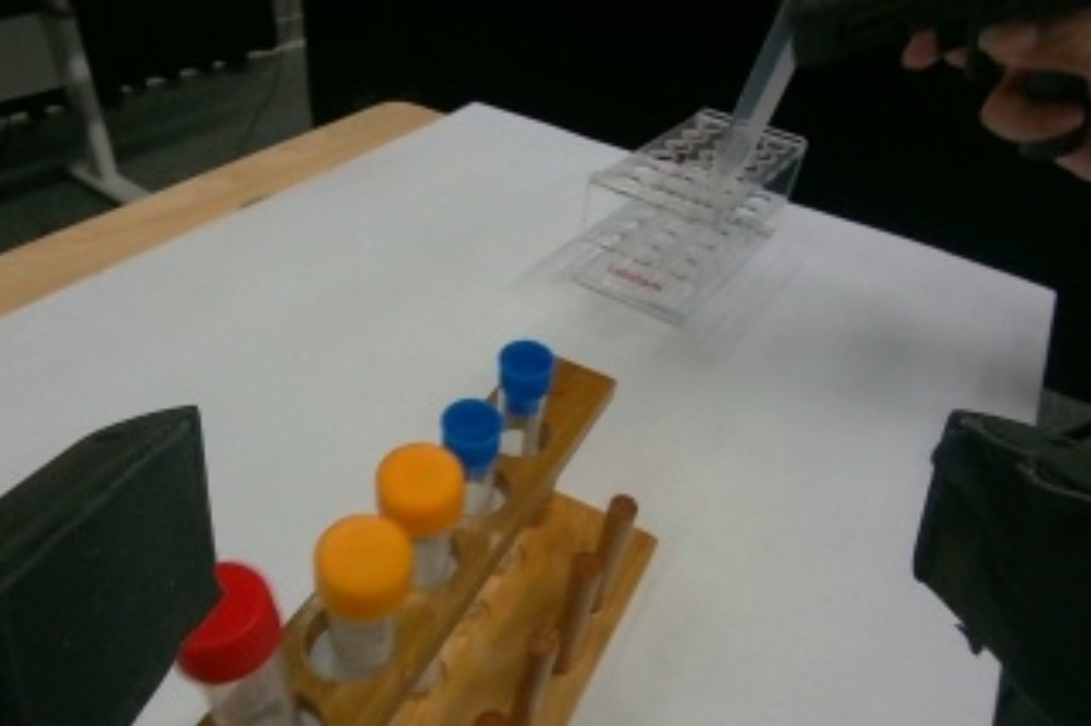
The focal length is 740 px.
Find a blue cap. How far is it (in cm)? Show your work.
Pixel: (472, 420)
Edge pixels: (470, 400), (470, 468)
Span in pixels = 468 - 400 = 68 px
Actual span: about 1.9 cm
Depth = focal length * actual span / span in pixels = 740 * 1.9 / 68 = 20.7 cm
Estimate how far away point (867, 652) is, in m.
0.29
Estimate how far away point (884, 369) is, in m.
0.43
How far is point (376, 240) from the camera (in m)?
0.50
